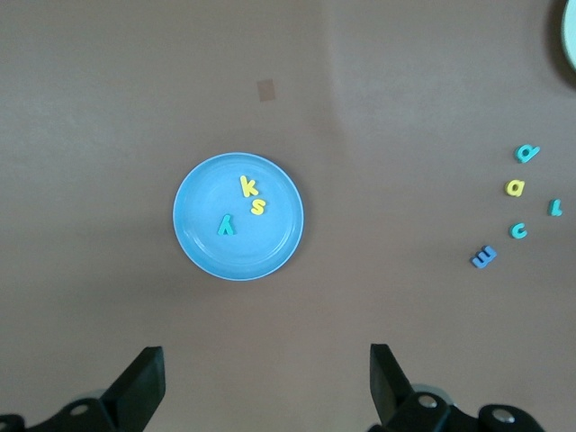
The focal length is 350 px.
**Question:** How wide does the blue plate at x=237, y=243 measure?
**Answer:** around 0.197 m

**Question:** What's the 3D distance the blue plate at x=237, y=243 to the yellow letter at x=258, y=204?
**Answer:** around 0.072 m

